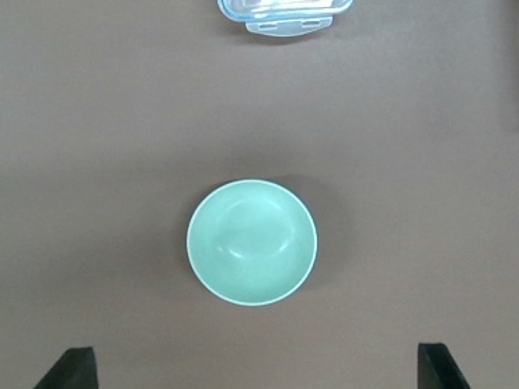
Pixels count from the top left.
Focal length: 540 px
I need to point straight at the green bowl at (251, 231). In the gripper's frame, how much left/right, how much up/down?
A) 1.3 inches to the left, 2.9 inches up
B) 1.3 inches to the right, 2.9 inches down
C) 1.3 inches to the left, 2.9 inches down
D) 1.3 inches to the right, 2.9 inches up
C) 1.3 inches to the left, 2.9 inches down
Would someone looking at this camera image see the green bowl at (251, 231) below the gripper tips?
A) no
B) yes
A) no
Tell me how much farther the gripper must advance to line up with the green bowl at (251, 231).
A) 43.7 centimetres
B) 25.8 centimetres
A) 43.7 centimetres
